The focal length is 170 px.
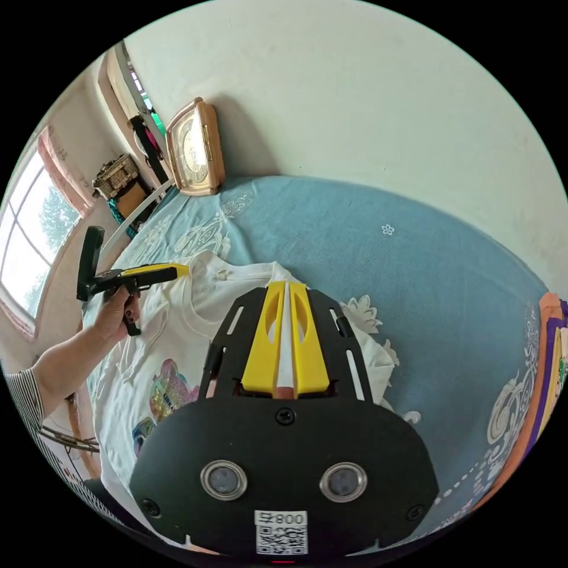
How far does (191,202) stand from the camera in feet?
1.94

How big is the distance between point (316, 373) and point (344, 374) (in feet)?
0.04

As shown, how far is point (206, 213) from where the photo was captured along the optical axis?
482mm

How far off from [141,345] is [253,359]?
397 millimetres

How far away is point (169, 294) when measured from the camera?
0.32 m

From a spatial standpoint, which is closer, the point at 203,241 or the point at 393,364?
the point at 393,364

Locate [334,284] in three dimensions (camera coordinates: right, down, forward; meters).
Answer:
(0.076, -0.006, 0.242)

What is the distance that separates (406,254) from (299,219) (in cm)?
21.8

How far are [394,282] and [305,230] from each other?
18.9 centimetres

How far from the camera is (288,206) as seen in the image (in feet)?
1.20

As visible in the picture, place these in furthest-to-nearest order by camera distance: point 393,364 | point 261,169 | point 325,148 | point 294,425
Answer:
point 261,169 → point 325,148 → point 393,364 → point 294,425

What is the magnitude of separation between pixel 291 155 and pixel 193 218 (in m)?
0.38

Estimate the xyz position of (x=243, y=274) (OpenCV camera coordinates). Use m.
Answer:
(-0.073, -0.026, 0.291)

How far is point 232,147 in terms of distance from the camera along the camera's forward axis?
47.2 cm

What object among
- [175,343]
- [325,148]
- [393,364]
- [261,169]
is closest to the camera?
[393,364]

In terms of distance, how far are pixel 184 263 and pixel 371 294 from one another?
41.0 cm

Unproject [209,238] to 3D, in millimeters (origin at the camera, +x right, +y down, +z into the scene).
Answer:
(-199, -133, 401)

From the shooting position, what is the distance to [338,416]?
44 mm

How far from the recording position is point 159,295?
334 millimetres

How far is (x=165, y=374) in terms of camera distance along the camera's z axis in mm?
237

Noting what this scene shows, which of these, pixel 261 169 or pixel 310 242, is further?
pixel 261 169

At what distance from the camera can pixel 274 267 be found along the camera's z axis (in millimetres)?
266
